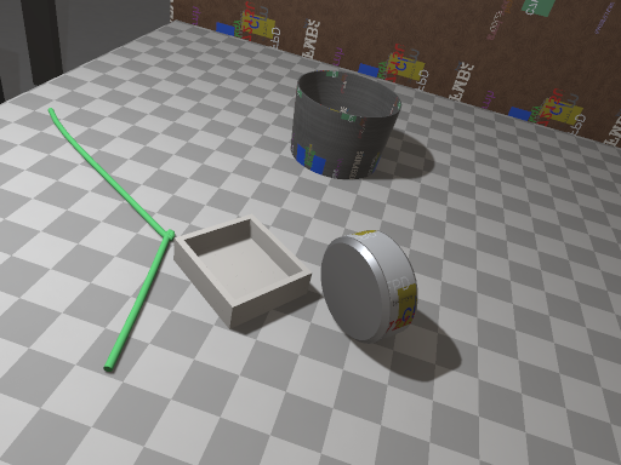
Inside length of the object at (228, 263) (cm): 8 cm
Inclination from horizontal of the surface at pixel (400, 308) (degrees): 68 degrees
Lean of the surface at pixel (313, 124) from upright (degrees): 4 degrees
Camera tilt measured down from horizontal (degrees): 37 degrees
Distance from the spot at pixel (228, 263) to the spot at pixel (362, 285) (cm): 13 cm
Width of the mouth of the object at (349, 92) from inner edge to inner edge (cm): 12 cm
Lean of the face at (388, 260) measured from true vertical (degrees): 71 degrees
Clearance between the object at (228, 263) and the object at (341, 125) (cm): 15 cm
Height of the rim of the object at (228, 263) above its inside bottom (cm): 2 cm
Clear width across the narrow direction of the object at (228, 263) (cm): 7 cm
